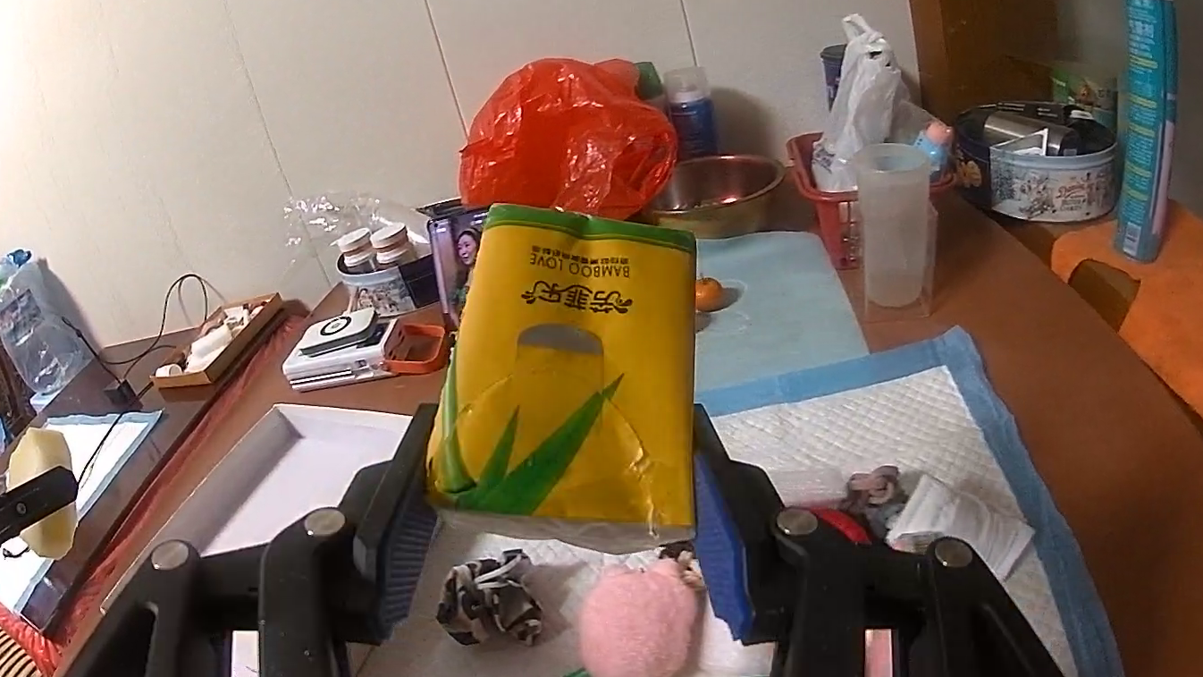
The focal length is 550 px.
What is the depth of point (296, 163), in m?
0.954
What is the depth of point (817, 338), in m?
0.460
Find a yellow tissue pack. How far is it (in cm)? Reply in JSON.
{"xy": [567, 396], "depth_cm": 10.4}
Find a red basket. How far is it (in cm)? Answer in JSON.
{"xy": [836, 207], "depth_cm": 50.0}
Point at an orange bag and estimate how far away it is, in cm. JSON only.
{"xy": [563, 134], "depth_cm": 65.2}
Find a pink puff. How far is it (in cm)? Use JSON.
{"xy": [637, 619], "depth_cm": 24.0}
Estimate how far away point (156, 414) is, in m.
0.793
